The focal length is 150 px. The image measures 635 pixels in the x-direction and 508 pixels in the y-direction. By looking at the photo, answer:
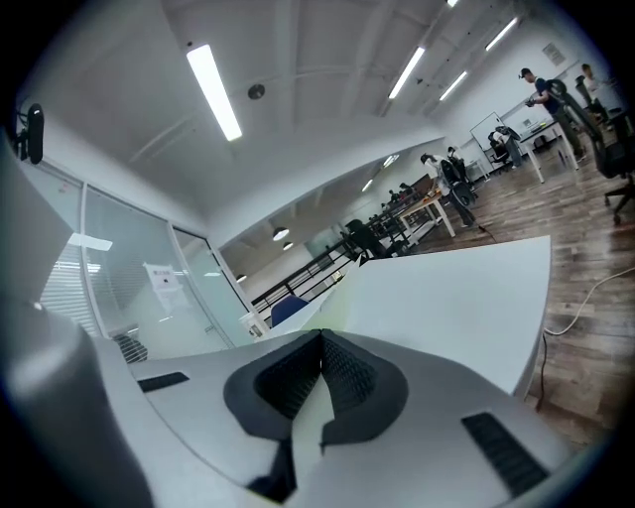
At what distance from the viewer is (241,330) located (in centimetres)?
171.2

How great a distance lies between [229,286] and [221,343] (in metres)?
1.162

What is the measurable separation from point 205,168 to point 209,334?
2.748m

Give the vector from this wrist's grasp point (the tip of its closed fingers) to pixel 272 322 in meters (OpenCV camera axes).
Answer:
(-0.460, 0.608, 1.236)

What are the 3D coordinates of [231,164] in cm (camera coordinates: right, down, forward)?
(-175.4, -178.5, 244.5)

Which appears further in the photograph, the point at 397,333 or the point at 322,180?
the point at 322,180

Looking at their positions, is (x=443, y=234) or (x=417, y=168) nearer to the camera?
(x=443, y=234)

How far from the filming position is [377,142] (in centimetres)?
316.3

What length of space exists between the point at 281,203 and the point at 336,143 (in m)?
2.030

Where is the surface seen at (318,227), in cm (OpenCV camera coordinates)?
(-5.6, -88.0, 484.5)

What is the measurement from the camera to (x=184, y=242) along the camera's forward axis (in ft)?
4.999

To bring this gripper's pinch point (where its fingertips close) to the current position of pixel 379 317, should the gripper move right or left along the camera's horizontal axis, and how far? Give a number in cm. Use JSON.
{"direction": "right", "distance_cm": 18.9}

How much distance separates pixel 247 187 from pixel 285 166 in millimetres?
877

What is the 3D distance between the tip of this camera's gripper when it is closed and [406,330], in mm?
318

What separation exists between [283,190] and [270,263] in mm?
2856

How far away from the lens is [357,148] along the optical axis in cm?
306.1

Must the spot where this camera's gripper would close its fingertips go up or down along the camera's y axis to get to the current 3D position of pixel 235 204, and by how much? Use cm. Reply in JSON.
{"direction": "up", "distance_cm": 99.4}

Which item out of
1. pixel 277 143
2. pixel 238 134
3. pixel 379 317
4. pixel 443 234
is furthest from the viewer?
pixel 277 143

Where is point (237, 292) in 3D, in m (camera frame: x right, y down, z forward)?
(-1.365, 0.618, 2.249)

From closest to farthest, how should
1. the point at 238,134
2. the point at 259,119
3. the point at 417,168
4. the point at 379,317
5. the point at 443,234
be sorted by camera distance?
the point at 379,317 → the point at 238,134 → the point at 259,119 → the point at 443,234 → the point at 417,168

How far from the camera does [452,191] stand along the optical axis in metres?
1.714

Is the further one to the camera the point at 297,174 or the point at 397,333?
the point at 297,174

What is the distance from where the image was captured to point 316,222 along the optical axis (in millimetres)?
4875

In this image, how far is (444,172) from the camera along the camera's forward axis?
164.7cm

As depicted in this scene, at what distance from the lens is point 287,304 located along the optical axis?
148.3cm

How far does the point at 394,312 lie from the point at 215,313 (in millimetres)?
1802

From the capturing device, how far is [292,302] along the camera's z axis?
148.7 cm
